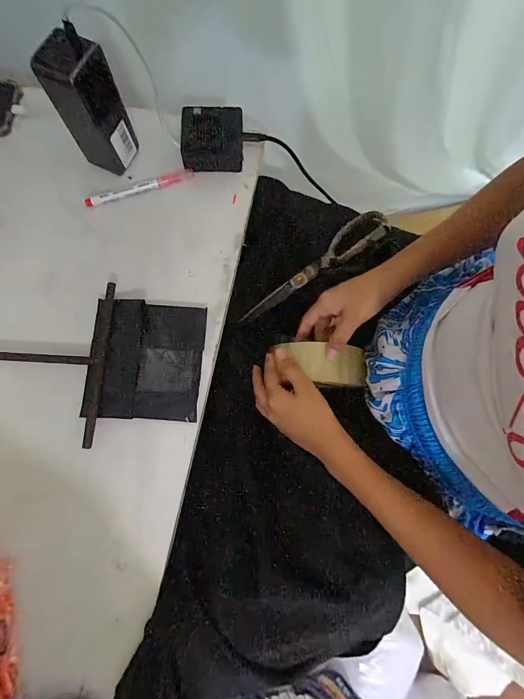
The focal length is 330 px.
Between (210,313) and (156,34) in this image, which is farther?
(156,34)

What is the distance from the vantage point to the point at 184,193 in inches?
16.09

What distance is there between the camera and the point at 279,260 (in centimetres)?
48.5

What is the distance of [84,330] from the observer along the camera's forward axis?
0.373 m

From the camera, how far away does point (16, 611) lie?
0.309 meters

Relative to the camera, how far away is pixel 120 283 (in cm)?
38.4

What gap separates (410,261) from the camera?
37.1 centimetres

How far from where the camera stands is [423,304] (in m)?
0.395

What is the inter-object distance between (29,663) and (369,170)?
891mm

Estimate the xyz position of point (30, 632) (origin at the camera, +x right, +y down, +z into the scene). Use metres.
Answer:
(-0.219, 0.265, 0.308)

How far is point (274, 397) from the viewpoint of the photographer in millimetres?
387

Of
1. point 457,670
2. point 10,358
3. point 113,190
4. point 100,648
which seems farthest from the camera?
point 457,670

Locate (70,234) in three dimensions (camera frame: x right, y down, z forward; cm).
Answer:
(-24.2, -14.6, 39.6)

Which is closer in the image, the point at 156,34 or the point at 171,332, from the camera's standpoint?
the point at 171,332

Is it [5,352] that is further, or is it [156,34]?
[156,34]

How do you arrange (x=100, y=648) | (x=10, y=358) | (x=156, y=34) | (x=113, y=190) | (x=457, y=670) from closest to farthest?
(x=100, y=648)
(x=10, y=358)
(x=113, y=190)
(x=156, y=34)
(x=457, y=670)

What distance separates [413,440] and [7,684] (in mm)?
447

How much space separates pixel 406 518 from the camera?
31.3cm

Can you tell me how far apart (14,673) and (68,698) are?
2.15 inches

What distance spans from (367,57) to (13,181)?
0.595 m

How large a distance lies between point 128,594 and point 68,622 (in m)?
0.061

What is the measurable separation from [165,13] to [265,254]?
0.496m

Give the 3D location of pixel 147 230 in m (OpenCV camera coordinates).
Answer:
(-0.144, -0.150, 0.395)
